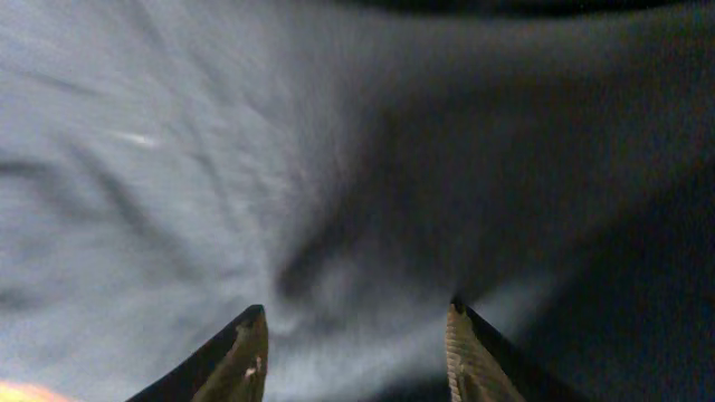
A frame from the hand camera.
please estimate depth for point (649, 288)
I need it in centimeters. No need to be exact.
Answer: ~11 centimeters.
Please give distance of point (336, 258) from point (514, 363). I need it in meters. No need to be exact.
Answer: ~0.08 meters.
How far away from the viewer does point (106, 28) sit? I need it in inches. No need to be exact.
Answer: ~5 inches.
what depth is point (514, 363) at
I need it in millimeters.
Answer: ~65 millimeters.
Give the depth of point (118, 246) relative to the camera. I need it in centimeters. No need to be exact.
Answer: ~16 centimeters.
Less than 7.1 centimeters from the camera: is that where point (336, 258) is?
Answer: No.
